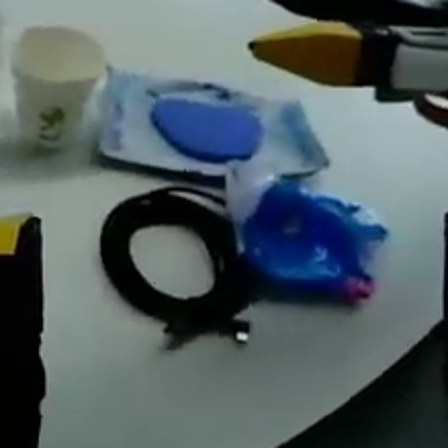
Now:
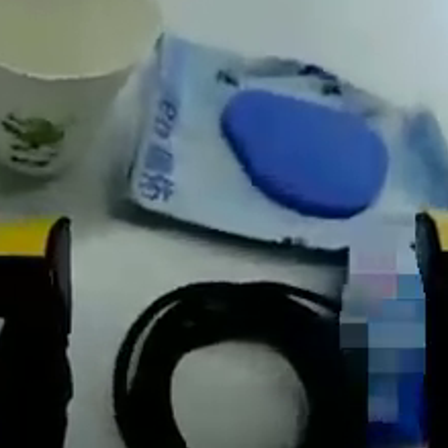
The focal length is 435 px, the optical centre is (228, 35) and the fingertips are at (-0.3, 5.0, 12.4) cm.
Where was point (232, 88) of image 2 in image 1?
[155, 98]
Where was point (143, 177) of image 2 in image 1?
[106, 142]
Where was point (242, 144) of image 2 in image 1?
[163, 126]
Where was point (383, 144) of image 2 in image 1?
[260, 122]
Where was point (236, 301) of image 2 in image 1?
[166, 202]
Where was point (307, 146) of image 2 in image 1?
[205, 126]
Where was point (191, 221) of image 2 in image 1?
[135, 162]
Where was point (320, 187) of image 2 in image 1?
[214, 146]
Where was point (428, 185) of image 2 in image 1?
[294, 143]
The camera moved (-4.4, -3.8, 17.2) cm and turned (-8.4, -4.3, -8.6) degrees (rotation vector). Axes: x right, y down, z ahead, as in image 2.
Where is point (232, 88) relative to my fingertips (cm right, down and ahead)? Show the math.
In image 1: (155, 98)
Lens distortion: small
Without the rotation = (155, 98) rotated by (8.4, 4.3, 8.6) degrees = (185, 25)
Shift in y = 25 − 88 = -63 px
Pixels from centre = 25 − 35 = -10 px
Depth = (focal length × move down − pixels from centre × move ahead) ÷ shift = (435 × (-3.8) − (-10) × 17.2) ÷ (-63) = (-1653 − (-172)) ÷ (-63) = -1481 ÷ (-63) = 23.5 cm
Right of the camera = (x − centre x) × depth ÷ focal length = (232 − 228) × 23.5 ÷ 435 = 0.2 cm
Down from the camera = (y − centre y) × depth ÷ focal length = (88 − 35) × 23.5 ÷ 435 = 2.9 cm
Offset = (right, down, depth) − fingertips = (0.2, 2.9, 23.5) − (-0.3, 5.0, 12.4) = (0.5, -2.1, 11.1) cm
If I closed now, would that point be between the fingertips? no
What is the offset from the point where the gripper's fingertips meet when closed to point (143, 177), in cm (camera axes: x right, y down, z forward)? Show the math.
In image 1: (106, 142)
Lens distortion: small
Without the rotation = (106, 142) rotated by (8.4, 4.3, 8.6) degrees = (133, 59)
Shift in y = 59 − 177 = -118 px
Pixels from centre = 59 − 35 = 24 px
Depth = (focal length × move down − pixels from centre × move ahead) ÷ shift = (435 × (-3.8) − 24 × 17.2) ÷ (-118) = (-1653 − 412.8) ÷ (-118) = -2065.8 ÷ (-118) = 17.5 cm
Right of the camera ≈ -3.6 cm
Down from the camera ≈ 6.0 cm
Offset = (right, down, depth) − fingertips = (-3.6, 6.0, 17.5) − (-0.3, 5.0, 12.4) = (-3.3, 1.0, 5.1) cm
If I closed now, would that point be between the fingertips? no
